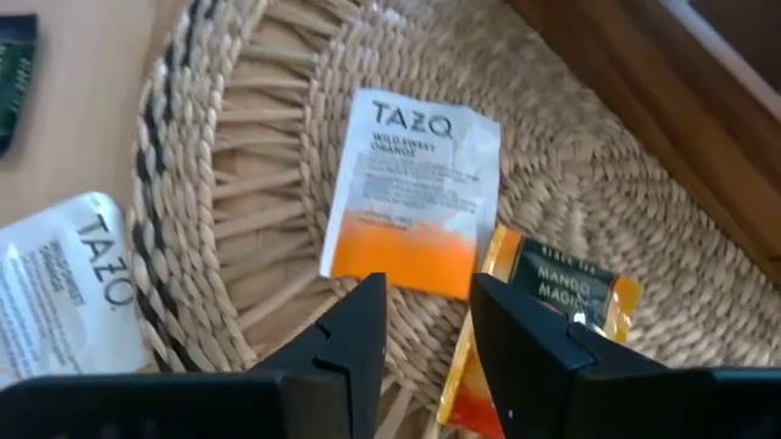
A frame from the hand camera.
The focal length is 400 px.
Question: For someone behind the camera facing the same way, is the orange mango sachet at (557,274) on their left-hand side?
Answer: No

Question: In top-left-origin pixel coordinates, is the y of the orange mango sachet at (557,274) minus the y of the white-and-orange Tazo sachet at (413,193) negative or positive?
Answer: Positive

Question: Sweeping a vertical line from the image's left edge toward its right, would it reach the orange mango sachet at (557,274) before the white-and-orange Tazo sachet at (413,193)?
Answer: No

